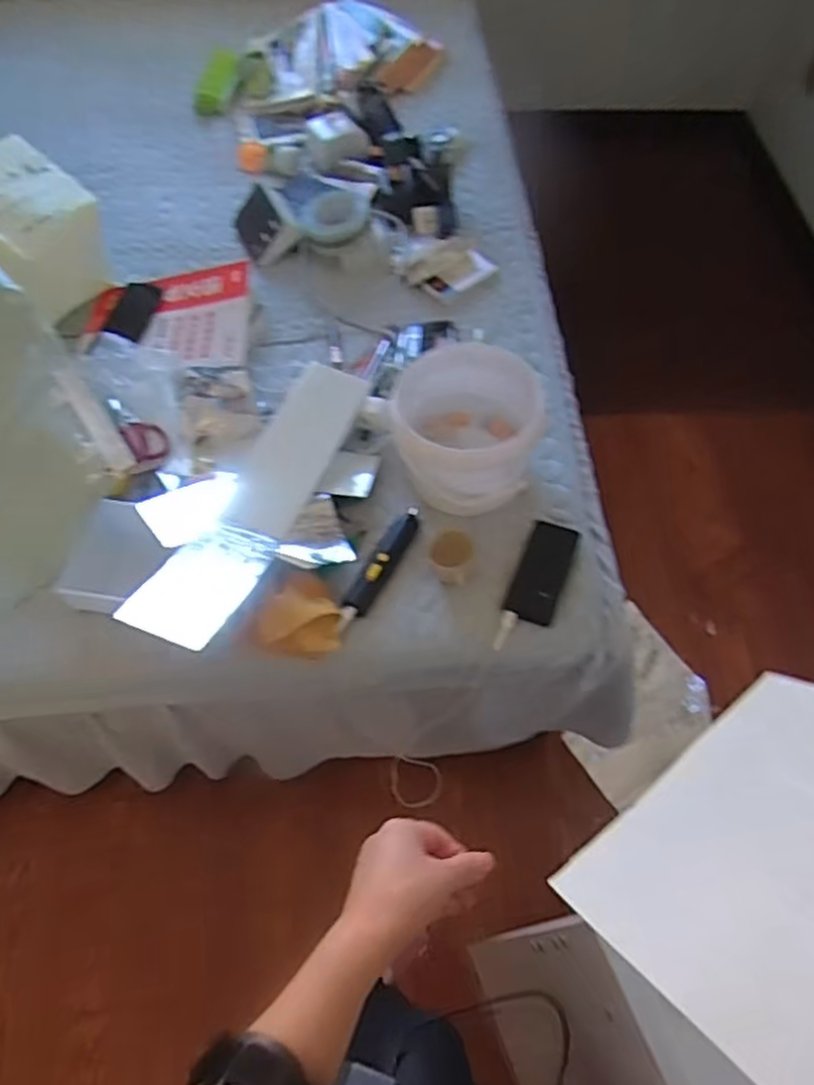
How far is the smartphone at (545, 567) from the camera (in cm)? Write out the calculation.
Opposite edges: (559, 524), (523, 622)
True size parallel to the image plane ≈ 13.7 cm
Apparent size = √((559 − 523)² + (622 − 524)²) = 104 px
Focal length ≈ 710 px
Depth = focal length × true size ÷ apparent size = 710 × 13.7 ÷ 104 = 93.5 cm
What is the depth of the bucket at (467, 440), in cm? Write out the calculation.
Opposite edges: (467, 343), (467, 516)
True size parallel to the image plane ≈ 24.4 cm
Apparent size = 516 − 343 = 173 px
Depth = focal length × true size ÷ apparent size = 710 × 24.4 ÷ 173 = 100.1 cm
